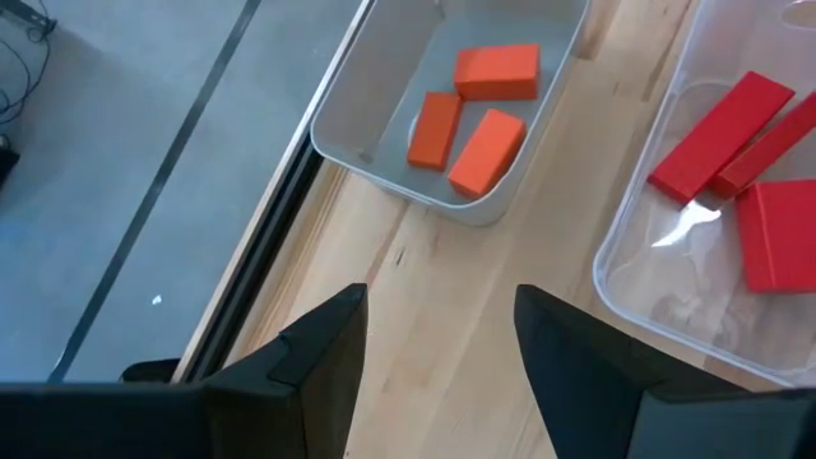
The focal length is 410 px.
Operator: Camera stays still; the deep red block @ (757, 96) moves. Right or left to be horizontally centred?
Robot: left
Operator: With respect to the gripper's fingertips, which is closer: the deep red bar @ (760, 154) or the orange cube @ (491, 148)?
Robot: orange cube
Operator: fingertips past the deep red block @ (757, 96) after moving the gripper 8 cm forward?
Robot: No.
